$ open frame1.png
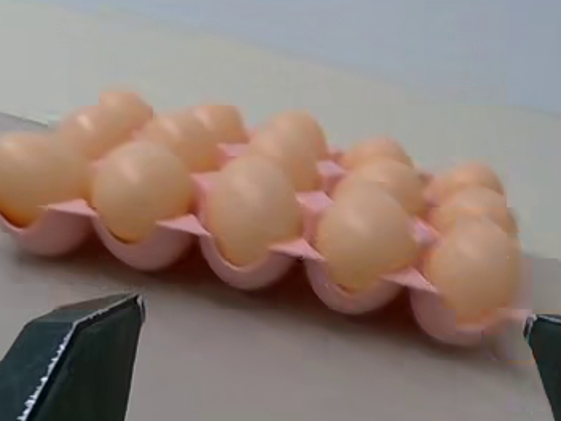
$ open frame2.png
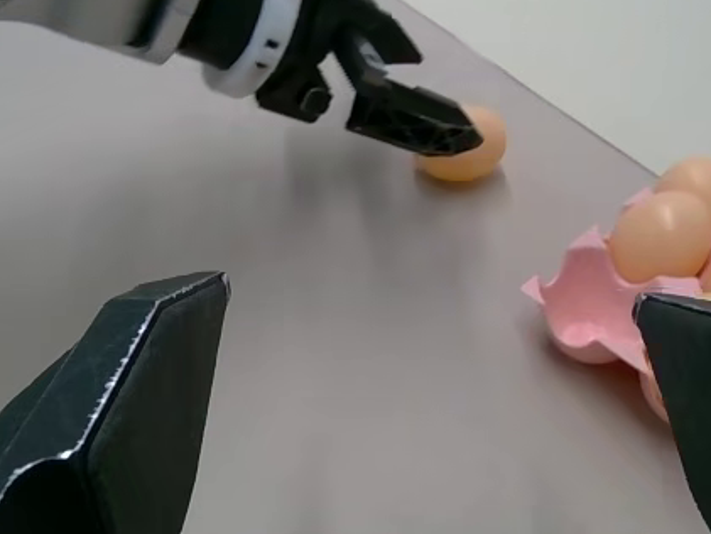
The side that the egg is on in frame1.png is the left.
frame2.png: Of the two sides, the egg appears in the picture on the right.
